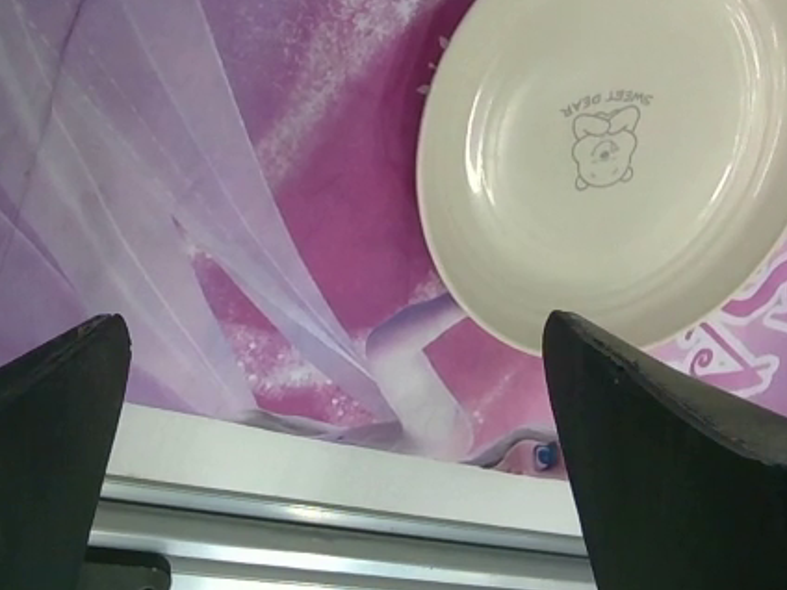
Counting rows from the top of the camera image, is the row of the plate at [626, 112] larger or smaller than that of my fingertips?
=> Smaller.
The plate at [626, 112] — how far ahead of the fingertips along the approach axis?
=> 6.7 in.
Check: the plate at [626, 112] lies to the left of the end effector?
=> No.
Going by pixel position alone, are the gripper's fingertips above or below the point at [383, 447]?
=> Above.
